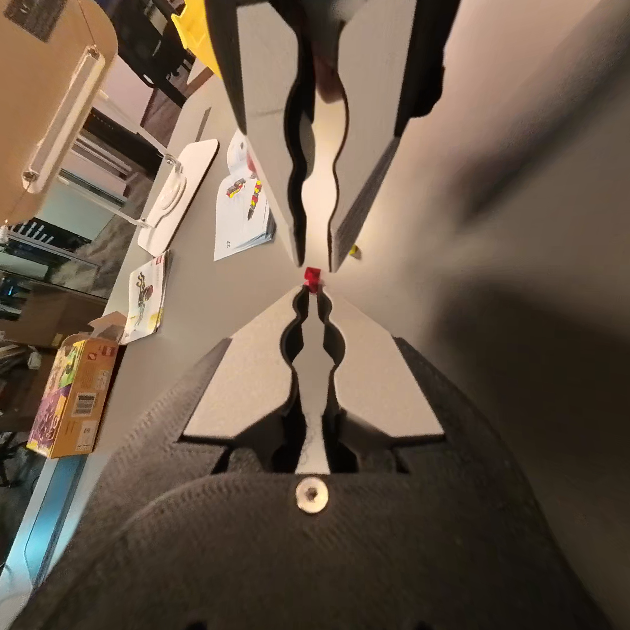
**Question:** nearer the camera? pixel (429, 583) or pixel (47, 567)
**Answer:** pixel (429, 583)

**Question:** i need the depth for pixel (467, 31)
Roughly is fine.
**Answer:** 21 centimeters

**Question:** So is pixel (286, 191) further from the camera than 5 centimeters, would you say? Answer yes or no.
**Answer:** yes

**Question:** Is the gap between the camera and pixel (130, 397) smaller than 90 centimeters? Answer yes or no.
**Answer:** yes

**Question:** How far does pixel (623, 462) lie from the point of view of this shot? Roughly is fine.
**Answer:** 10 centimeters

